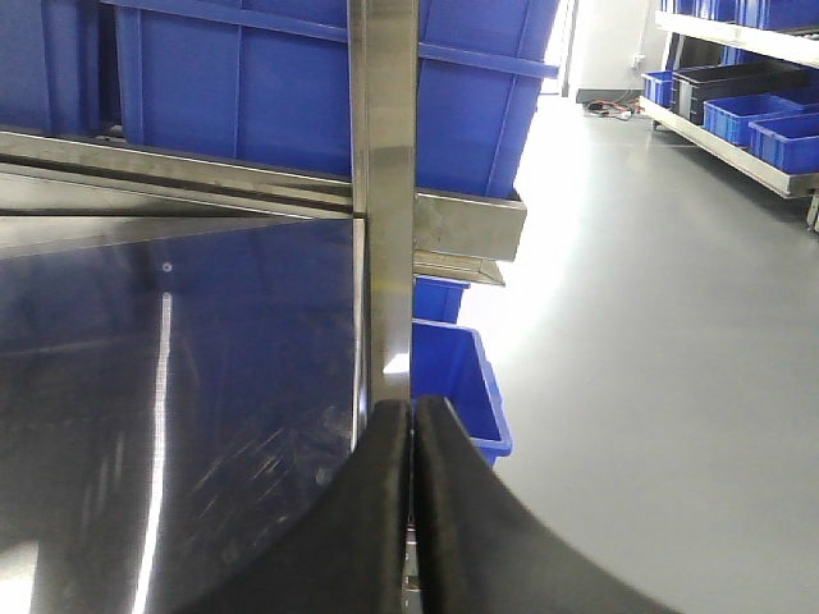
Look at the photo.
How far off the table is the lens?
22.6 cm
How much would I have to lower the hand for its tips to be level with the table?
14.6 cm
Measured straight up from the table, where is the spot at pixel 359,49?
16.2 cm
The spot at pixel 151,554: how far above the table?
0.0 cm
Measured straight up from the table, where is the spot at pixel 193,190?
1.6 cm
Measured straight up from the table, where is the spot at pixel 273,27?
17.1 cm
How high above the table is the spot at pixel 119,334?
0.0 cm
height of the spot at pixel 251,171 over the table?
3.7 cm
